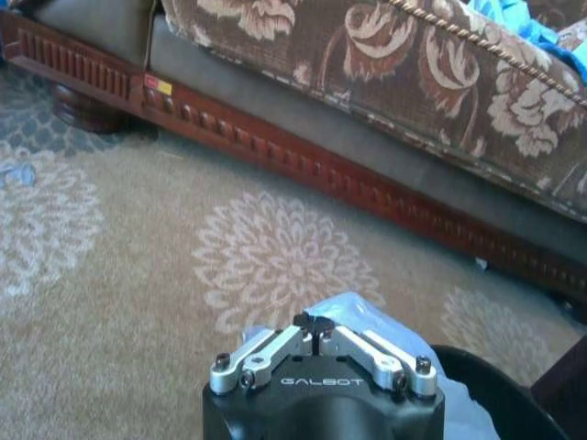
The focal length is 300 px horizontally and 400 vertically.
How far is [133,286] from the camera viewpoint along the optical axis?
49.2 cm

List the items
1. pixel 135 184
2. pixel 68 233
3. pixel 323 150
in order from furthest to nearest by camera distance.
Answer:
pixel 323 150, pixel 135 184, pixel 68 233

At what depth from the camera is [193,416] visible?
0.404m

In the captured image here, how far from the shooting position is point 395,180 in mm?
769

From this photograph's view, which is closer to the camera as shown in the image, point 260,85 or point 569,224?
point 260,85

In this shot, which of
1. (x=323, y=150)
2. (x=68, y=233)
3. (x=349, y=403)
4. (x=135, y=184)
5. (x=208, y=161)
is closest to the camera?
(x=349, y=403)

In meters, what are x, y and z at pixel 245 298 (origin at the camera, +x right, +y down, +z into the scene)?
(-0.100, 0.107, 0.565)

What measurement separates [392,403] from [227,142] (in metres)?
0.645

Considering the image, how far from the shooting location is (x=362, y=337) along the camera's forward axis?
6.10 inches

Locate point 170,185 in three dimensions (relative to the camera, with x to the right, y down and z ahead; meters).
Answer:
(-0.295, -0.065, 0.687)

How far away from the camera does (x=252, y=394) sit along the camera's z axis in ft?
0.382

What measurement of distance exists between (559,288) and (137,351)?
1182 mm

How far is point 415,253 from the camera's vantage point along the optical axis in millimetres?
923

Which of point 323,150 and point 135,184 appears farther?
point 323,150

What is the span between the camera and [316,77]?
56.9 centimetres

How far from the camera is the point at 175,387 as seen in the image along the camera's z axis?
0.419 metres

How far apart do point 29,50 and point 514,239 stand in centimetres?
123.7

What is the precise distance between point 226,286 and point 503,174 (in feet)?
2.062

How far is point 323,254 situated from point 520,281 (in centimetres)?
84.6

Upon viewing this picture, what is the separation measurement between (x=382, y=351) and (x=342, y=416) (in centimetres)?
4.2

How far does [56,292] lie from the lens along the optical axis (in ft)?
1.430

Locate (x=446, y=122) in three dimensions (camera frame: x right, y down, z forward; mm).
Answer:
(305, -156, 613)

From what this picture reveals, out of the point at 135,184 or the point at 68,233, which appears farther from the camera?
the point at 135,184
